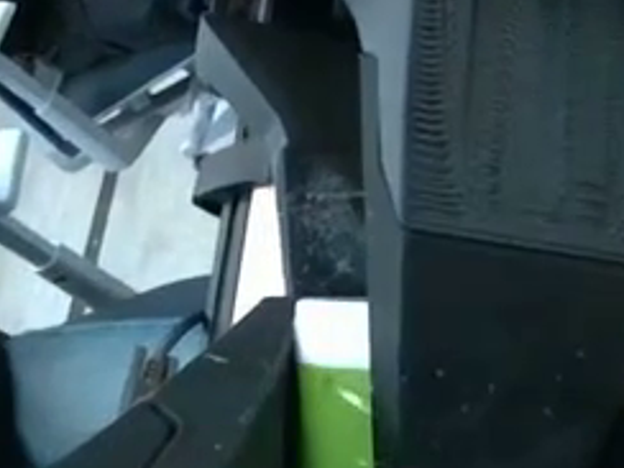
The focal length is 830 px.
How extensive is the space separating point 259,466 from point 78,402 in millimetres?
768

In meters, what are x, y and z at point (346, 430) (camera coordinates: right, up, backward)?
(0.004, -0.020, -0.086)

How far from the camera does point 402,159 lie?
6.8 centimetres

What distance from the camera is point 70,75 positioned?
1393 mm

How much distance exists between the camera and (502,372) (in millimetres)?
73

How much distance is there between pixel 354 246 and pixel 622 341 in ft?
0.164

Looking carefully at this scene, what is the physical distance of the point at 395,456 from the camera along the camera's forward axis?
0.076m

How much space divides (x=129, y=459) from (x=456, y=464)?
29 mm

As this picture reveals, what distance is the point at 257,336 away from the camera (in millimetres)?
94

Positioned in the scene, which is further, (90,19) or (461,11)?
(90,19)

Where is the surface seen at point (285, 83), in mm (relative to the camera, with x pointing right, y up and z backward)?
(-4, 23, -128)

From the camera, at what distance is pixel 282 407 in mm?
86

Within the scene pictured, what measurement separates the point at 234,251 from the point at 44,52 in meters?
1.025

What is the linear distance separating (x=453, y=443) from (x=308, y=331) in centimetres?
2.2

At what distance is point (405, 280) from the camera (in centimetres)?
7.0

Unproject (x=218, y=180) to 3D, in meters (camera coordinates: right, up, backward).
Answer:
(-0.050, 0.029, -0.449)

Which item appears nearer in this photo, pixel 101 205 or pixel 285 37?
pixel 285 37

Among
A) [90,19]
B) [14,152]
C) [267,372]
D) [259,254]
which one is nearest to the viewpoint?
[267,372]

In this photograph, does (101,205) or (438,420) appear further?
(101,205)

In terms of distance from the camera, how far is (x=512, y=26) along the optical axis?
64mm

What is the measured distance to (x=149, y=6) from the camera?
4.008 feet

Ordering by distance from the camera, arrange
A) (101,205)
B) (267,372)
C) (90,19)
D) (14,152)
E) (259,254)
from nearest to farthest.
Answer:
(267,372) → (259,254) → (14,152) → (90,19) → (101,205)
